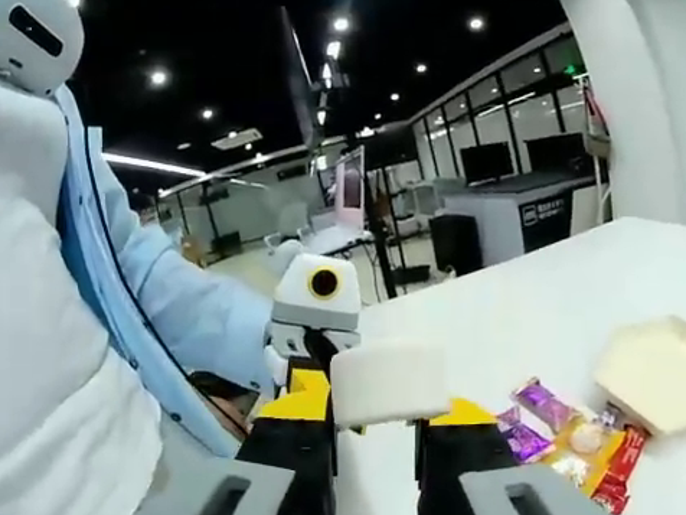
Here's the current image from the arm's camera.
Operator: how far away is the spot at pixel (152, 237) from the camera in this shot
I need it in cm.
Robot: ~32.3 cm.
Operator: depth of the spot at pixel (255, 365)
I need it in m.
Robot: ~0.303 m.
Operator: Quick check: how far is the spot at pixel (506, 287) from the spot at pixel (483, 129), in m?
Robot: ~4.634 m.
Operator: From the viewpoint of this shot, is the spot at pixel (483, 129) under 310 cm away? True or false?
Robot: False.
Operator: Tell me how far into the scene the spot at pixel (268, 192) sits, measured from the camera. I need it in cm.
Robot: ~481.8 cm.
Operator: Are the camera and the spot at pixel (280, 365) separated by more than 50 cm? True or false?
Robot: False.
